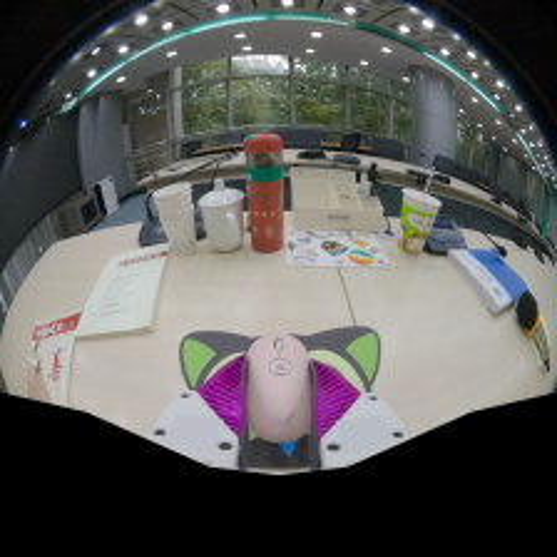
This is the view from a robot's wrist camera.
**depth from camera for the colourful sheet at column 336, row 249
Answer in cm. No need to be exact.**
Approximately 43 centimetres.

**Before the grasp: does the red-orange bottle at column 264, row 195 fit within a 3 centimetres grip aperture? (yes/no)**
No.

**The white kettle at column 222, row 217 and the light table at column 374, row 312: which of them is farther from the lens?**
The white kettle.

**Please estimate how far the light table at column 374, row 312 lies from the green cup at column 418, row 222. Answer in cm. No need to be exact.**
Approximately 21 centimetres.

